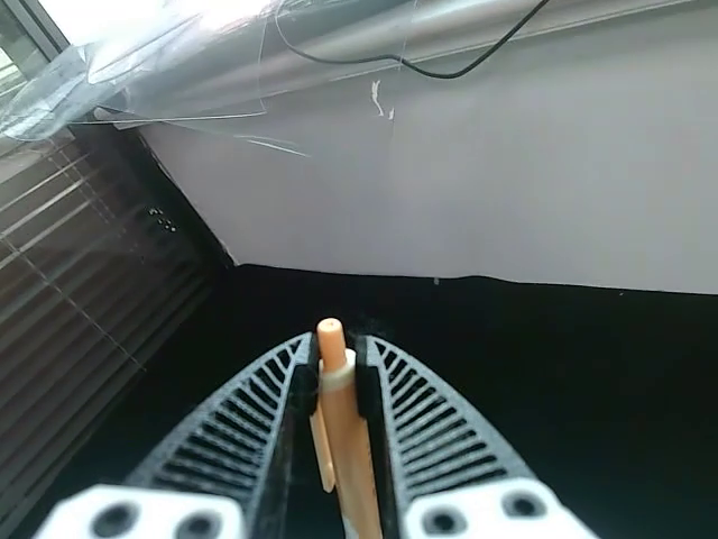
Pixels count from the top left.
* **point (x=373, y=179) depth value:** 469 millimeters
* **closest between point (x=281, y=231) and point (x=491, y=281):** point (x=491, y=281)
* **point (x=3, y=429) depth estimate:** 541 millimeters
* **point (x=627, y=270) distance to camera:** 420 millimeters
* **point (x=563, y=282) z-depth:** 465 millimeters
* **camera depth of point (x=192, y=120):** 430 millimeters
